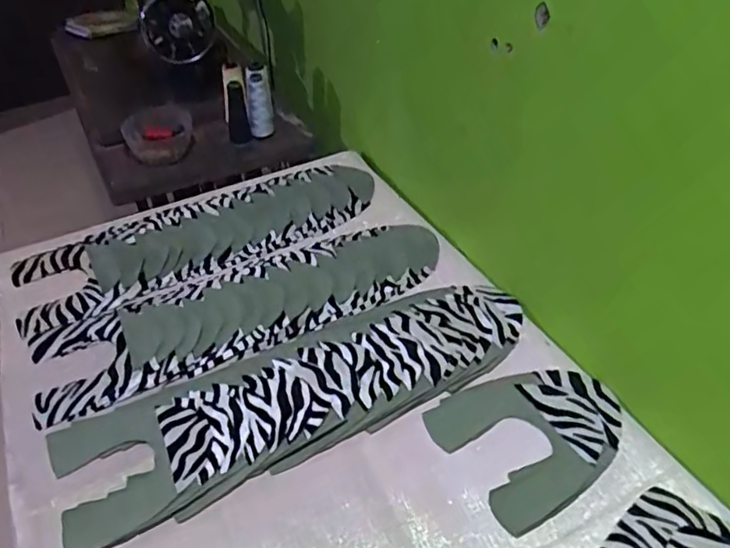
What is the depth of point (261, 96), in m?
1.051
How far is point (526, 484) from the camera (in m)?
0.613
